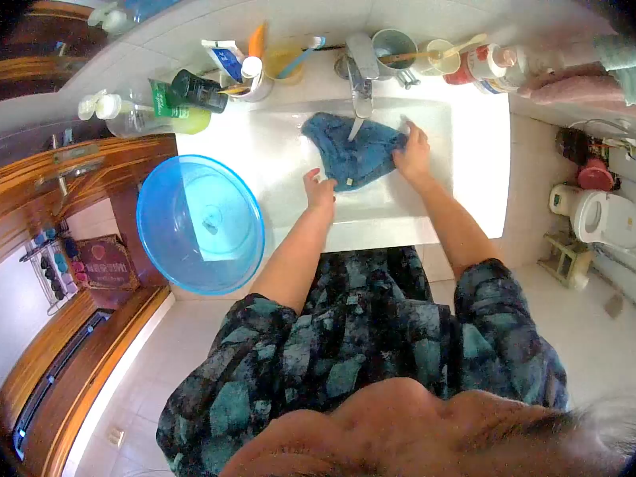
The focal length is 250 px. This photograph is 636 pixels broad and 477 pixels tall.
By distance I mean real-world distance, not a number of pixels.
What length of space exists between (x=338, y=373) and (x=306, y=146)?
0.52 meters

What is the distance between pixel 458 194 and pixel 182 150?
0.66 m

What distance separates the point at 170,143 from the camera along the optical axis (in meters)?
0.48

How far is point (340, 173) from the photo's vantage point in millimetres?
620

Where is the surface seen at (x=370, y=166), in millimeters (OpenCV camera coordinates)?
(133, -185, 601)

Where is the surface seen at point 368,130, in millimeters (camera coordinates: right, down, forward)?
(125, -270, 560)

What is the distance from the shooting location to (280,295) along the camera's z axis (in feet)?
1.23

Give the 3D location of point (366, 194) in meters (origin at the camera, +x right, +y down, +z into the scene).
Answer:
(0.125, -0.114, 0.616)

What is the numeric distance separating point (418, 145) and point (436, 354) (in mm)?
413

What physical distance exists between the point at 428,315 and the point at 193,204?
54.8 centimetres

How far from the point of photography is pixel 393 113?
1.716ft

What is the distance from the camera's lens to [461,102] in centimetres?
41.4

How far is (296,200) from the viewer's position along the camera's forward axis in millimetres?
598

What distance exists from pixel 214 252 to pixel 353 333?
0.44 metres

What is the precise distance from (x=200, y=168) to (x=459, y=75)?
0.59 meters

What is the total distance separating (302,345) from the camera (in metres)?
0.24

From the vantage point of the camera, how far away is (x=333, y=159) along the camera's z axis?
60.6cm

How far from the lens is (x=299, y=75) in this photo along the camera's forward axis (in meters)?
0.38
